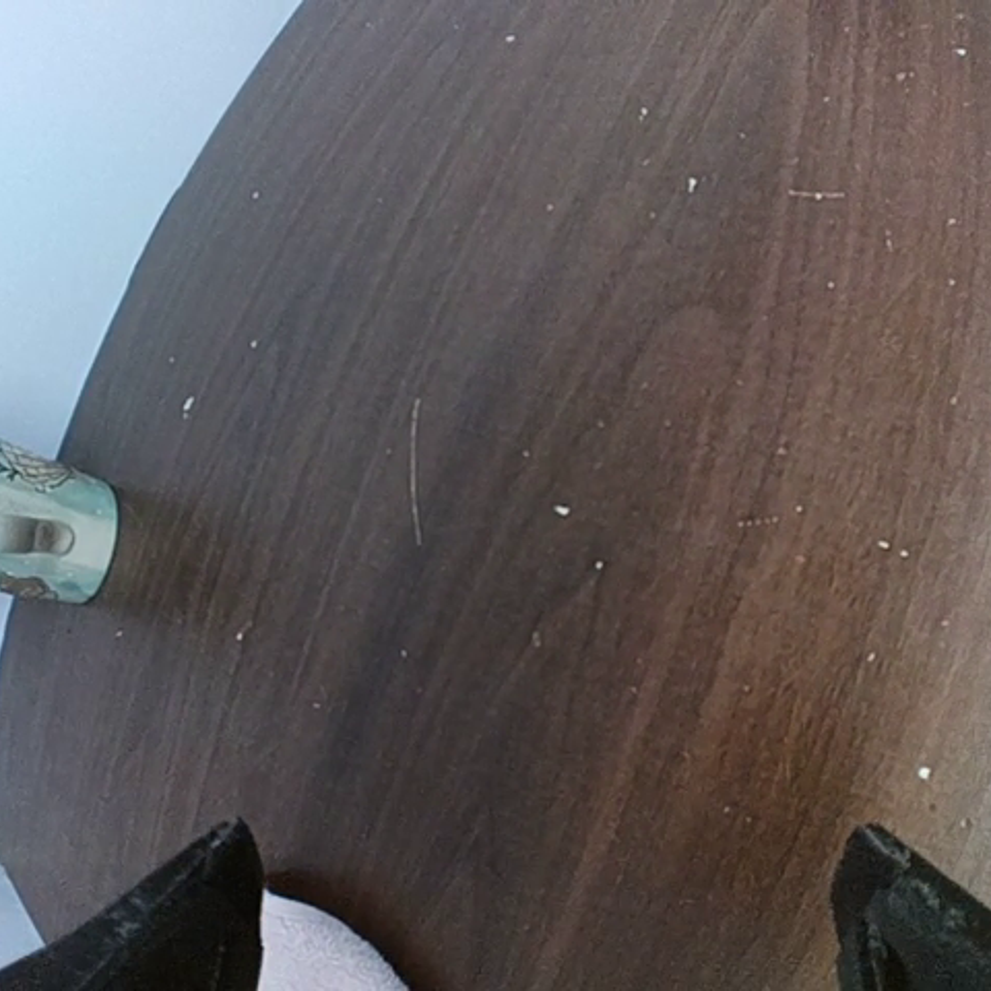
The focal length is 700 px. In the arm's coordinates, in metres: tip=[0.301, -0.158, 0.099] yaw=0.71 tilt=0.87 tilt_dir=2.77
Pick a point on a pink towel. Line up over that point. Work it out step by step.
Pink towel: pixel (304, 954)
Spot straight below the gripper: (710, 814)
Offset right in the image: about -0.129 m
Offset up in the image: about -0.058 m
Image right, in the arm's axes = (cos(yaw), sin(yaw)) = (cos(0.71), sin(0.71)) = (0.758, 0.652)
Image up, in the arm's axes = (-sin(yaw), cos(yaw)) = (-0.652, 0.758)
Move = offset right * image right + offset up * image up = -0.129 * (0.758, 0.652) + (-0.058) * (-0.652, 0.758) = (-0.060, -0.128) m
Goal = tip + move = (0.301, -0.158) + (-0.060, -0.128) = (0.241, -0.286) m
Distance to move = sqrt((-0.060)^2 + (-0.128)^2) = 0.141 m
Lined up before the move (within 0.02 m)? 0.141 >= 0.02, so no
